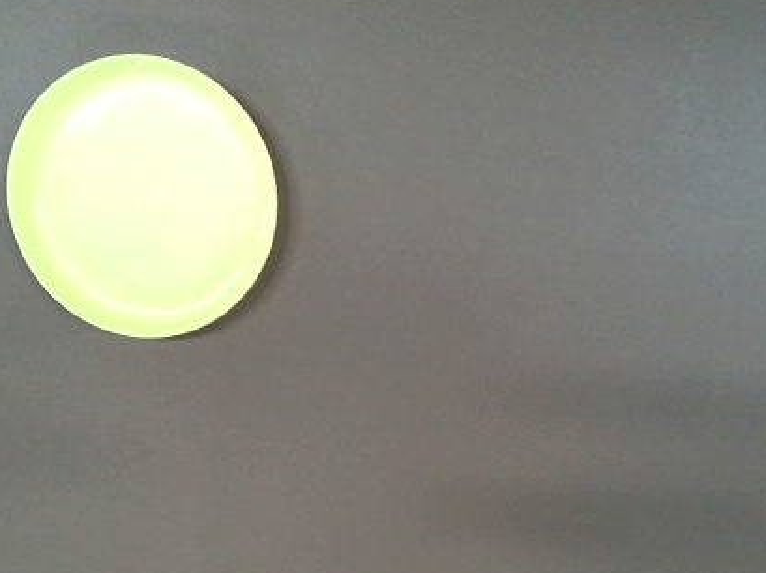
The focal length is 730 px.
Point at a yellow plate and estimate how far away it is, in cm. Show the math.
Position in the image: (141, 180)
Edges: (142, 55), (142, 336)
Size in pixels = 336 - 55 = 281 px
Physical size ≈ 18.6 cm
Depth = focal length · physical size / size in pixels = 730 · 18.6 / 281 = 48.3 cm
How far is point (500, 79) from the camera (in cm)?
47.3
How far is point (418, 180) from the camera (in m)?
0.491
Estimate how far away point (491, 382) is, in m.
0.521
